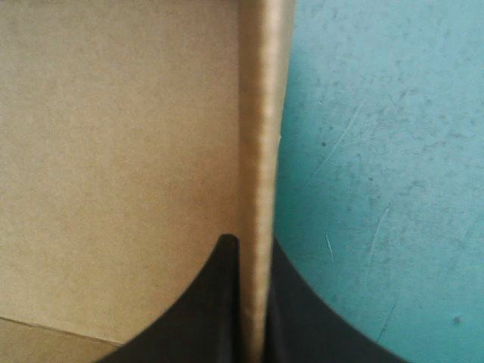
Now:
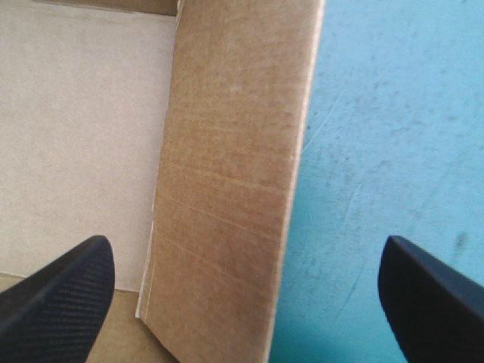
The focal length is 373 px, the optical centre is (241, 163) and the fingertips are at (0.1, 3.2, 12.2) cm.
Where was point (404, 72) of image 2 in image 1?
[437, 77]
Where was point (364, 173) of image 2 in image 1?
[392, 196]
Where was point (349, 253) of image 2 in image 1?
[376, 289]
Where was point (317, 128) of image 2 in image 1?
[333, 144]
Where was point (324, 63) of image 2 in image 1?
[340, 70]
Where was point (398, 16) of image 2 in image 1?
[425, 13]
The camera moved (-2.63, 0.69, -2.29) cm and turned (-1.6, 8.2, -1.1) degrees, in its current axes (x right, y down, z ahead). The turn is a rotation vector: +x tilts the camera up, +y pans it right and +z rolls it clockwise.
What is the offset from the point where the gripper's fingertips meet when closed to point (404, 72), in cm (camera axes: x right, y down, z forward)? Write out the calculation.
Same point in image 1: (437, 77)
Lens distortion: small
Without the rotation = (437, 77) rotated by (1.6, -8.2, 1.1) degrees = (376, 75)
Shift in x = 376 − 404 = -28 px
Pixels from centre = 376 − 241 = 135 px
Depth = (focal length × move right − pixels from centre × move ahead) ÷ shift = (373 × (-2.63) − 135 × (-2.29)) ÷ (-28) = (-980.99 − (-309.15)) ÷ (-28) = -671.84 ÷ (-28) = 24.0 cm
Right of the camera = (x − centre x) × depth ÷ focal length = (404 − 241) × 24.0 ÷ 373 = 10.5 cm
Down from the camera = (y − centre y) × depth ÷ focal length = (72 − 163) × 24.0 ÷ 373 = -5.9 cm
From the fingertips = (right, down, depth) − fingertips = (10.5, -5.9, 24.0) − (0.1, 3.2, 12.2) = (10.4, -9.1, 11.8) cm
Between the fingers? no
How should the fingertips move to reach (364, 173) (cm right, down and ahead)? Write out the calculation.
Same point in image 1: (392, 196)
Lens distortion: small
Without the rotation = (392, 196) rotated by (1.6, -8.2, 1.1) degrees = (332, 187)
Shift in x = 332 − 364 = -32 px
Pixels from centre = 332 − 241 = 91 px
Depth = (focal length × move right − pixels from centre × move ahead) ÷ shift = (373 × (-2.63) − 91 × (-2.29)) ÷ (-32) = (-980.99 − (-208.39)) ÷ (-32) = -772.6 ÷ (-32) = 24.1 cm
Right of the camera = (x − centre x) × depth ÷ focal length = (364 − 241) × 24.1 ÷ 373 = 7.9 cm
Down from the camera = (y − centre y) × depth ÷ focal length = (173 − 163) × 24.1 ÷ 373 = 0.6 cm
From the fingertips = (right, down, depth) − fingertips = (7.9, 0.6, 24.1) − (0.1, 3.2, 12.2) = (7.8, -2.6, 11.9) cm
Between the fingers? no
